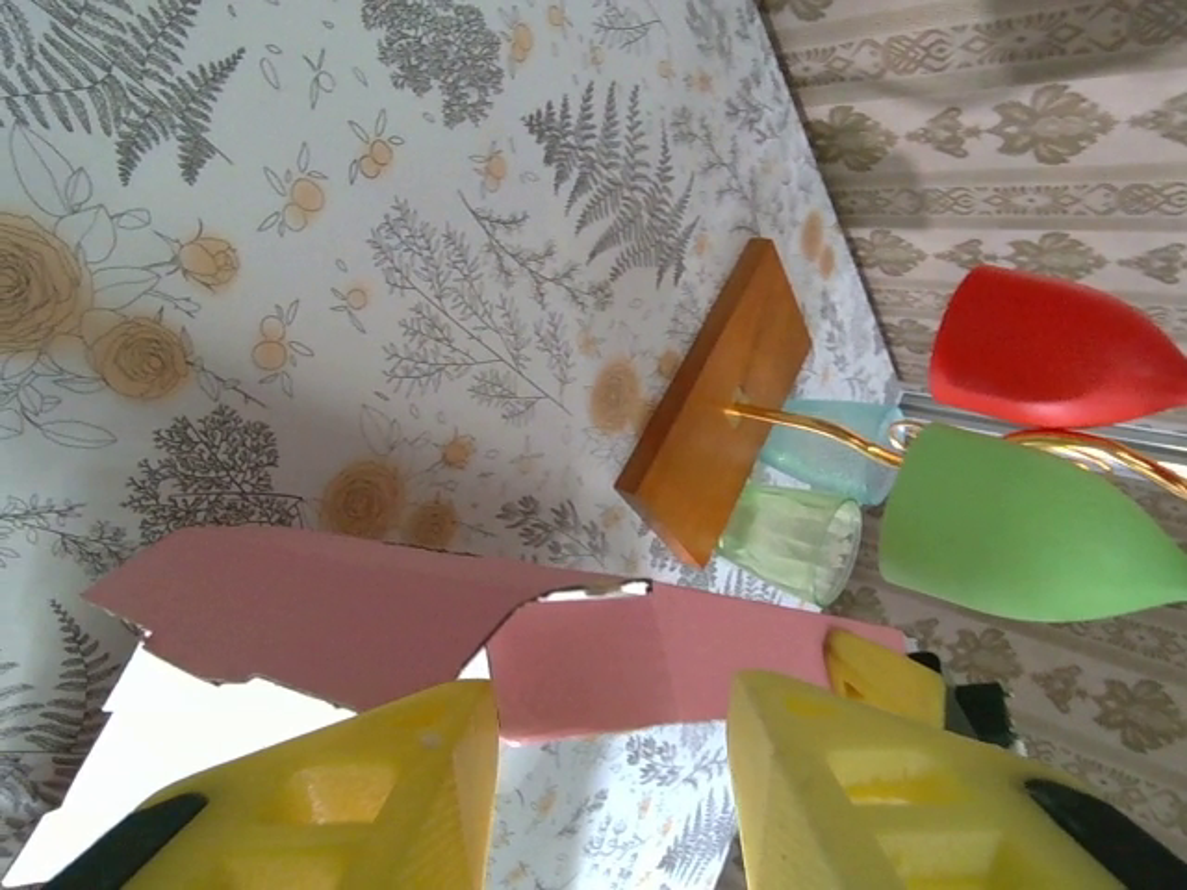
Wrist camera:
### To grasp the green cup at (792, 536), what opening width is needed (centimeters)? Format: JSON
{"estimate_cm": 9.7}

### Say the depth of the wooden block at (681, 481). Report lengths in centimeters. Format: JSON
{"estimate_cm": 48.1}

### I'm wondering how far the green cup at (792, 536) is from the wooden block at (681, 481). Report lengths in centimeters. Format: JSON
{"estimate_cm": 9.8}

### Please report the distance between the lens and the green cup at (792, 536). Report lengths in centimeters. Format: JSON
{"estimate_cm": 51.4}

